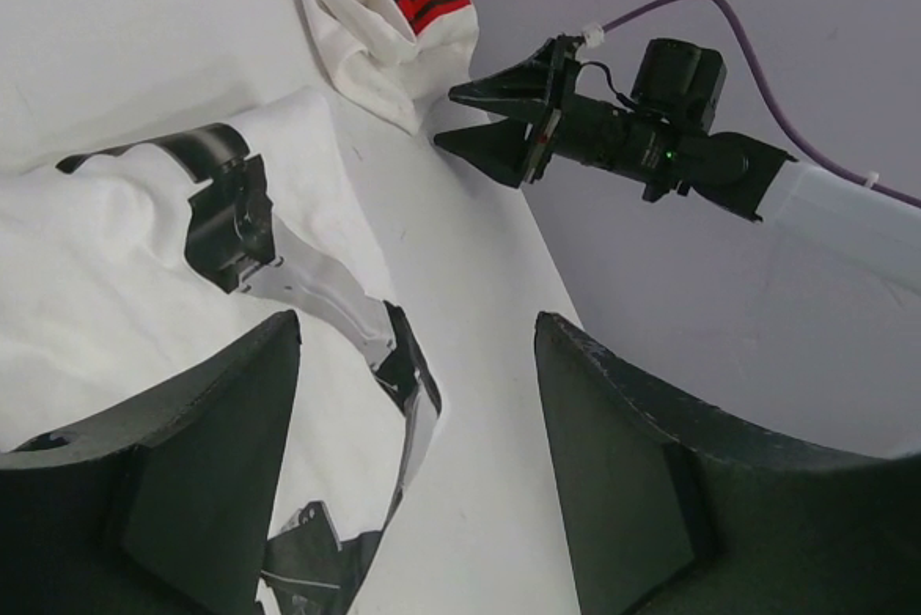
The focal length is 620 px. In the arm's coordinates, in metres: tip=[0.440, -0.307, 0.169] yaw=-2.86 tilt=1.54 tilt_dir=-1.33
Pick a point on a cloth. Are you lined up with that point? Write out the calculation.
Cloth: pixel (392, 24)
Where the gripper would land, going straight down: (72, 445)
Gap right in the image ~ 0.093 m
Gap up in the image ~ 0.320 m
Image right, in the arm's axes = (cos(yaw), sin(yaw)) = (cos(-2.86), sin(-2.86)) = (-0.961, -0.278)
Image up, in the arm's axes = (-sin(yaw), cos(yaw)) = (0.278, -0.961)
Move = gap right * image right + gap up * image up = 0.093 * (-0.961, -0.278) + 0.320 * (0.278, -0.961) = (0.000, -0.333) m
New position = tip + move = (0.440, -0.307) + (0.000, -0.333) = (0.440, -0.640) m
Distance to move = sqrt(0.000**2 + (-0.333)**2) = 0.333 m
Lined up (within 0.02 m)? 0.333 >= 0.02, so no
